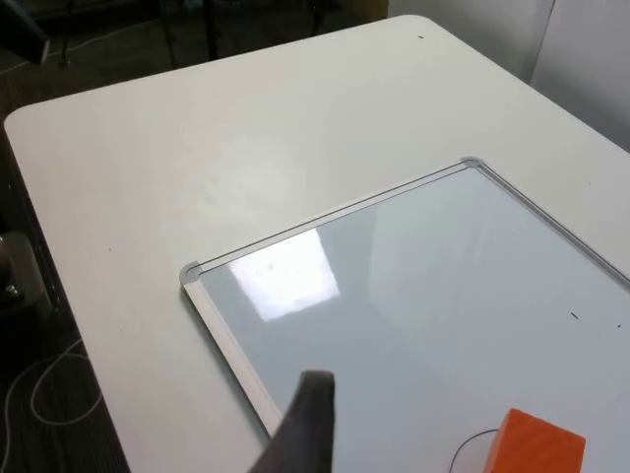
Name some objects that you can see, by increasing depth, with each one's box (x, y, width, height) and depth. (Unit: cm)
1. orange block: [484, 409, 102, 64]; 37.6 cm
2. whiteboard: [181, 161, 449, 312]; 58.2 cm

